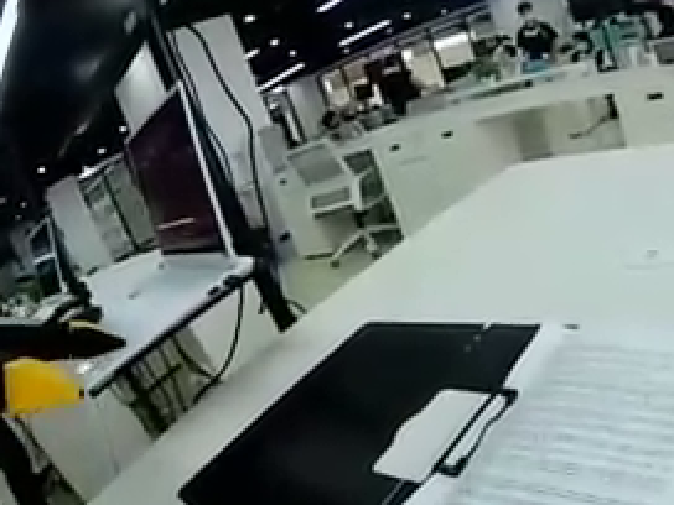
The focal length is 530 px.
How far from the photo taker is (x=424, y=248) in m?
0.867

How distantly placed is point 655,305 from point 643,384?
5.38 inches

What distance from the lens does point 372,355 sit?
1.901ft

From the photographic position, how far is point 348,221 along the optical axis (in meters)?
3.651

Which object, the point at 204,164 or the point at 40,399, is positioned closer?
the point at 40,399

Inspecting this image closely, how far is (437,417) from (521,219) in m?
0.494

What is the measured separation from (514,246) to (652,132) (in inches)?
73.74

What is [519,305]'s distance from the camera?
0.541 m

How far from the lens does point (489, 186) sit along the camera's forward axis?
112.0cm

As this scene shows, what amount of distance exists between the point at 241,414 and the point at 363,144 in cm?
286.0

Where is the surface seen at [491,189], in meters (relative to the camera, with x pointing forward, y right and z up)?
(1.072, 0.321, 0.140)

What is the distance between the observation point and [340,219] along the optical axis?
3656mm

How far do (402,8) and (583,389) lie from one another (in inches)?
235.81

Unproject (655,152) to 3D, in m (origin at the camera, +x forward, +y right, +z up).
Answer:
(0.910, 0.625, 0.230)

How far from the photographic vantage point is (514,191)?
1002 mm

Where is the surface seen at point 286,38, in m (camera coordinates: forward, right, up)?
(5.502, -0.642, 2.390)

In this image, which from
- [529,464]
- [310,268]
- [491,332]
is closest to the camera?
[529,464]

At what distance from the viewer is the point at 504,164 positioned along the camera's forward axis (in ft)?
9.392

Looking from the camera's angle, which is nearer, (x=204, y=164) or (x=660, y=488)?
(x=660, y=488)

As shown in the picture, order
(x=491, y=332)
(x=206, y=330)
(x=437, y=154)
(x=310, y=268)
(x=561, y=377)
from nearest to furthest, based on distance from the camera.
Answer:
(x=561, y=377), (x=491, y=332), (x=206, y=330), (x=437, y=154), (x=310, y=268)

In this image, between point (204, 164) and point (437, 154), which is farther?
point (437, 154)

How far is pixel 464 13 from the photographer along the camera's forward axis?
5.582m

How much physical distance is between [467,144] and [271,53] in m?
3.583
